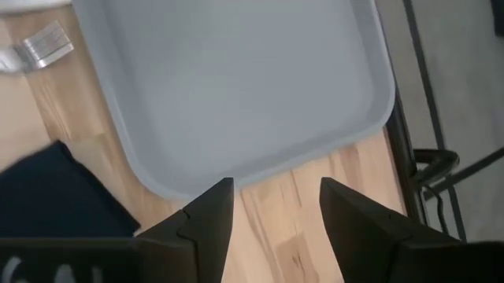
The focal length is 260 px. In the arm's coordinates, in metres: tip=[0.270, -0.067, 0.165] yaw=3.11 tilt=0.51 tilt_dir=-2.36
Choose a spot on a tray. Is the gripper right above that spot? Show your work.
Tray: pixel (247, 82)
Spot straight below the gripper: (201, 160)
Offset right in the image ≈ 0.053 m
Offset up in the image ≈ 0.090 m
Image right, in the arm's axes = (cos(yaw), sin(yaw)) = (cos(3.11), sin(3.11)) = (-1.000, 0.032)
Image up, in the arm's axes = (-sin(yaw), cos(yaw)) = (-0.032, -1.000)
Move = offset right * image right + offset up * image up = 0.053 * (-1.000, 0.032) + 0.090 * (-0.032, -1.000) = (-0.056, -0.088) m
Goal = tip + move = (0.270, -0.067) + (-0.056, -0.088) = (0.214, -0.155) m
Length of the move = sqrt((-0.056)^2 + (-0.088)^2) = 0.104 m
Lined up (within 0.02 m)? 0.104 >= 0.02, so no
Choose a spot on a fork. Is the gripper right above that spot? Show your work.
Fork: pixel (28, 56)
Spot straight below the gripper: (201, 160)
Offset right in the image ≈ -0.154 m
Offset up in the image ≈ 0.095 m
Image right, in the arm's axes = (cos(yaw), sin(yaw)) = (cos(3.11), sin(3.11)) = (-1.000, 0.032)
Image up, in the arm's axes = (-sin(yaw), cos(yaw)) = (-0.032, -1.000)
Move = offset right * image right + offset up * image up = -0.154 * (-1.000, 0.032) + 0.095 * (-0.032, -1.000) = (0.151, -0.100) m
Goal = tip + move = (0.270, -0.067) + (0.151, -0.100) = (0.421, -0.167) m
Length of the move = sqrt(0.151^2 + (-0.100)^2) = 0.181 m
Lined up (within 0.02 m)? 0.181 >= 0.02, so no
